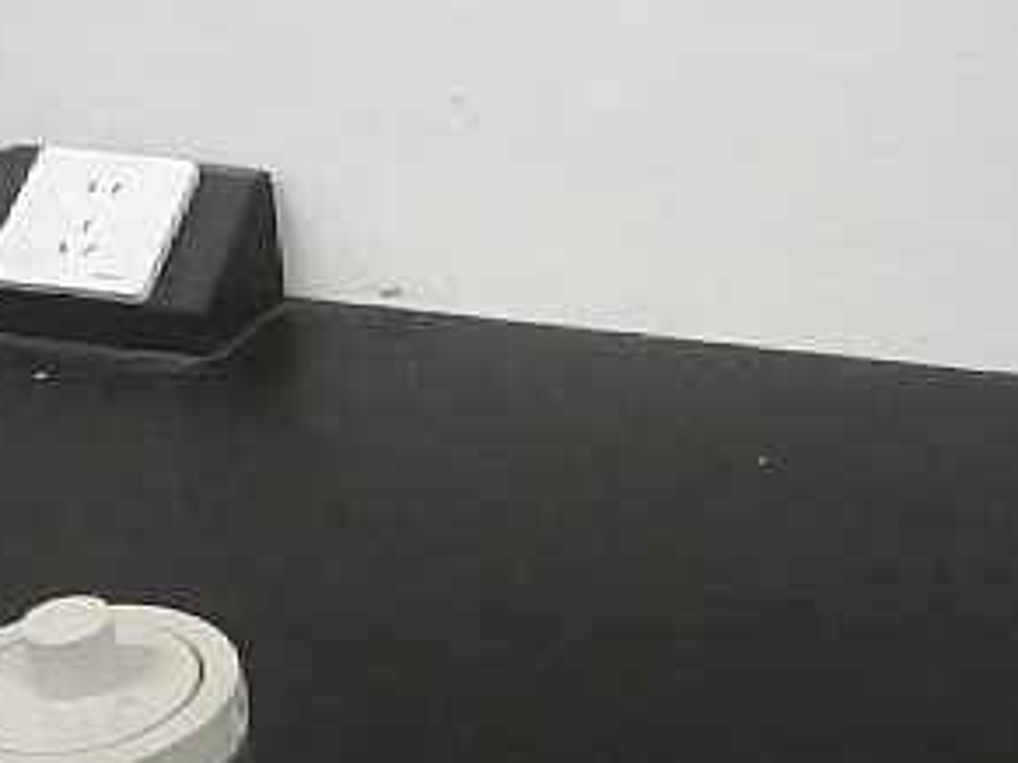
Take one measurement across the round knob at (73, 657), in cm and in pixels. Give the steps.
Real span ≈ 2.6 cm
Opposite edges: (61, 598), (81, 694)
Span in pixels = √((81 - 61)² + (694 - 598)²) = 98 px
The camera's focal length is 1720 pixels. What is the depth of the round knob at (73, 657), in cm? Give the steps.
Depth = focal length × real span / span in pixels = 1720 × 2.6 / 98 = 45.6 cm
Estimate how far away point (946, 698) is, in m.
0.608
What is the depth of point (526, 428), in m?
0.788
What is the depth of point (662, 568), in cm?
68.2
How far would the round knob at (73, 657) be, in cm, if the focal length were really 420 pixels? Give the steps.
Depth = focal length × real span / span in pixels = 420 × 2.6 / 98 = 11.1 cm
